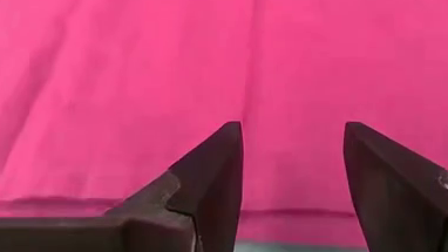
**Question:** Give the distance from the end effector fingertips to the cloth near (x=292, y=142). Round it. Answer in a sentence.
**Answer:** From the end effector fingertips to the cloth near (x=292, y=142) it is 4 centimeters.

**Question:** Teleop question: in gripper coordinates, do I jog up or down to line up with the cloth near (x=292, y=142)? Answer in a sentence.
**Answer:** For pointing at the cloth near (x=292, y=142), the required vertical shift in the gripper's frame is down.

